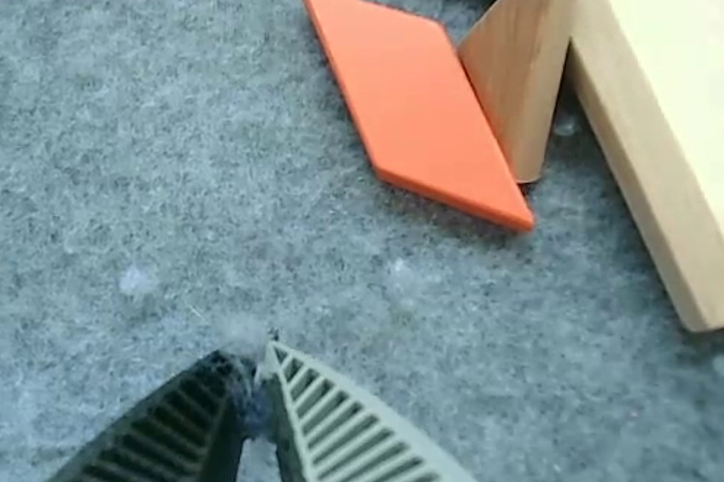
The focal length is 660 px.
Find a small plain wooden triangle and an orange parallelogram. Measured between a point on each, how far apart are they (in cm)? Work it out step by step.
Small plain wooden triangle: at (512, 54), depth: about 13.9 cm
Orange parallelogram: at (430, 145), depth: about 14.1 cm
Difference across the image: about 2.5 cm
Depth difference = 14.1 - 13.9 = 0.2 cm
Total distance = sqrt(difference across the image^2 + depth difference^2) = sqrt(2.5^2 + 0.2^2) = 2.5 cm
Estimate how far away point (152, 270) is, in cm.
15.8
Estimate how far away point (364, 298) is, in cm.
14.7
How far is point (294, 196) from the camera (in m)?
0.154
